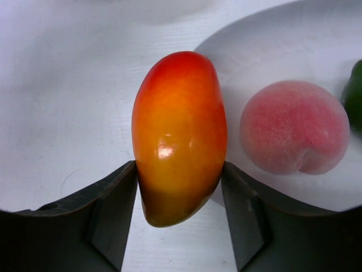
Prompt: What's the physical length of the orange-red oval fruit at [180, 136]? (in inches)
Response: 4.0 in

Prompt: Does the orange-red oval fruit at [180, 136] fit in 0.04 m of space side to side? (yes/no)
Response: no

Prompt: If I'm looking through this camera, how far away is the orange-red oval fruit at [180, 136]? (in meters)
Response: 0.120 m

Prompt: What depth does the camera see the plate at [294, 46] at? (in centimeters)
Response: 19.3 cm

